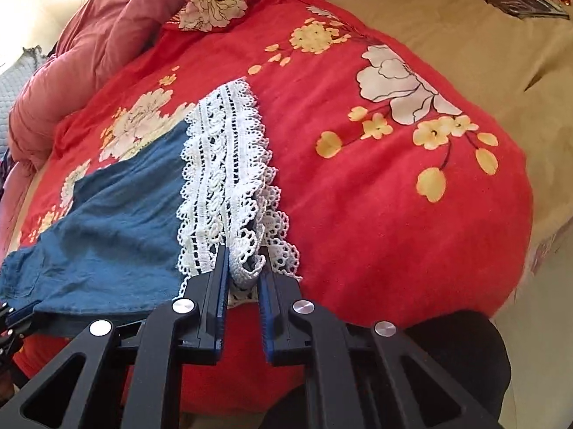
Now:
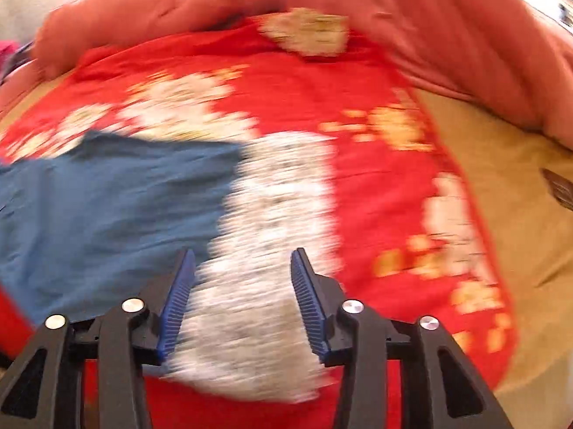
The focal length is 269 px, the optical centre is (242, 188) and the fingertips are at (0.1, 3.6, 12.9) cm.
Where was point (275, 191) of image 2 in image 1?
[211, 132]
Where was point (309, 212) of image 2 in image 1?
[239, 134]
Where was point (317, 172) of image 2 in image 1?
[241, 102]
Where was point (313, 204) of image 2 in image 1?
[242, 126]
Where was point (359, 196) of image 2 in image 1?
[289, 105]
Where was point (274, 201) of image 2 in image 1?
[211, 141]
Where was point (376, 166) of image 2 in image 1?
[300, 75]
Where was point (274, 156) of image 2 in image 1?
[207, 110]
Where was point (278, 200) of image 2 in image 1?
[214, 138]
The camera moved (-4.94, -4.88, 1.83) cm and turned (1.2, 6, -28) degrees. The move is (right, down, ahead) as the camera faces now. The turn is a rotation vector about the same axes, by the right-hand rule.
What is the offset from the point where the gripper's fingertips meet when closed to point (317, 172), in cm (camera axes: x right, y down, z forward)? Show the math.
In image 1: (241, 102)
Lens distortion: small
Without the rotation = (241, 102) rotated by (-1.2, -6, 28) degrees = (253, 111)
Parallax in x = 253 - 317 = -64 px
Pixels from centre = 253 - 242 = 11 px
Depth = (focal length × move right - pixels from centre × move ahead) / parallax = (269 × (-4.94) - 11 × 1.83) / (-64) = (-1328.86 - 20.13) / (-64) = -1348.99 / (-64) = 21.1 cm
Right of the camera ≈ 6.1 cm
Down from the camera ≈ -1.3 cm
From the fingertips = (right, down, depth) - fingertips = (6.1, -1.3, 21.1) - (0.1, 3.6, 12.9) = (6.0, -4.9, 8.2) cm
Would the fingertips close on that exact spot? no
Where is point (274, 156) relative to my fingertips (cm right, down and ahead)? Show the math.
In image 1: (207, 110)
Lens distortion: small
Without the rotation = (207, 110) rotated by (-1.2, -6, 28) degrees = (219, 101)
Parallax in x = 219 - 274 = -55 px
Pixels from centre = 219 - 242 = -23 px
Depth = (focal length × move right - pixels from centre × move ahead) / parallax = (269 × (-4.94) - (-23) × 1.83) / (-55) = (-1328.86 - (-42.09)) / (-55) = -1286.77 / (-55) = 23.4 cm
Right of the camera = (x - centre x) × depth / focal length = (274 - 242) × 23.4 / 269 = 2.8 cm
Down from the camera = (y - centre y) × depth / focal length = (156 - 188) × 23.4 / 269 = -2.8 cm
From the fingertips = (right, down, depth) - fingertips = (2.8, -2.8, 23.4) - (0.1, 3.6, 12.9) = (2.7, -6.4, 10.5) cm
Would the fingertips close on that exact spot? no
